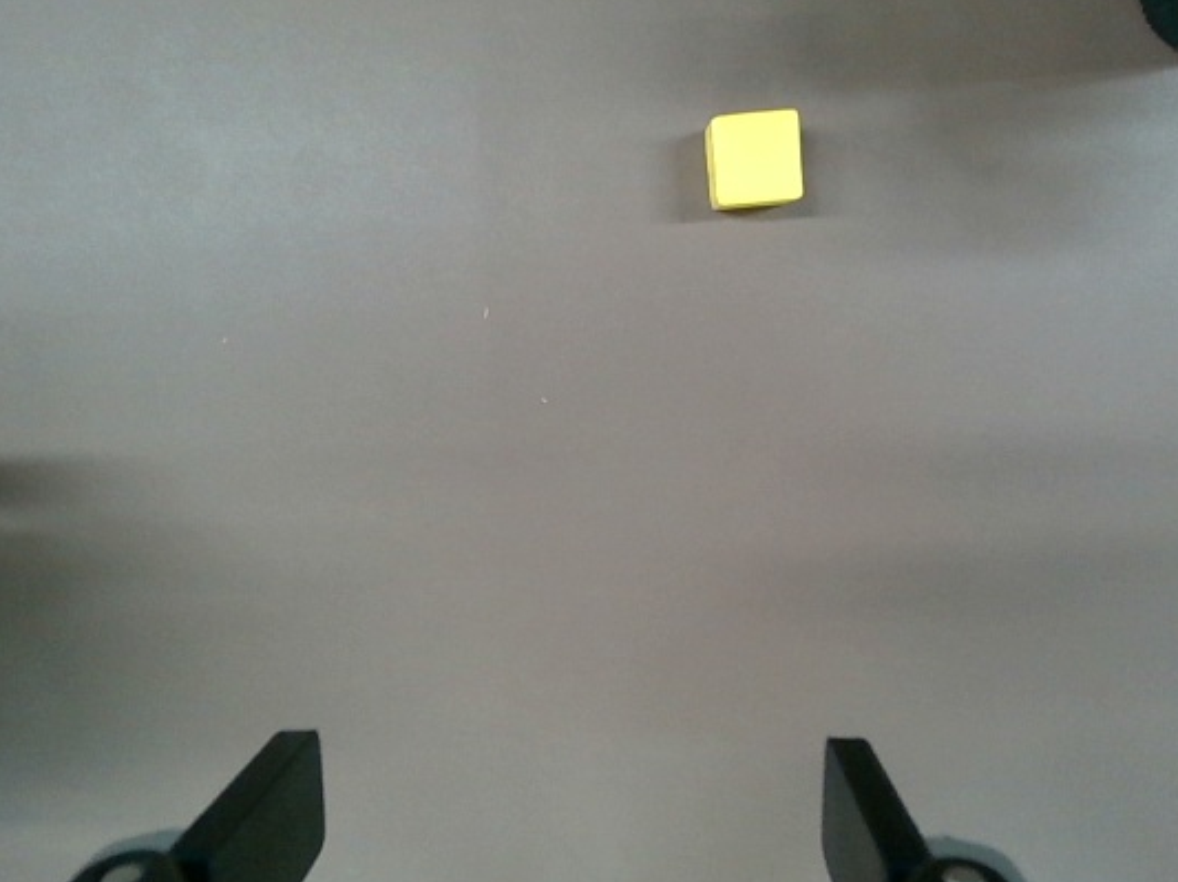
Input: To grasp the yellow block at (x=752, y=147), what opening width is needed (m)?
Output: I'd estimate 0.053m.
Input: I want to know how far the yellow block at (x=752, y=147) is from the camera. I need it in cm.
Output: About 48.0cm from the camera.
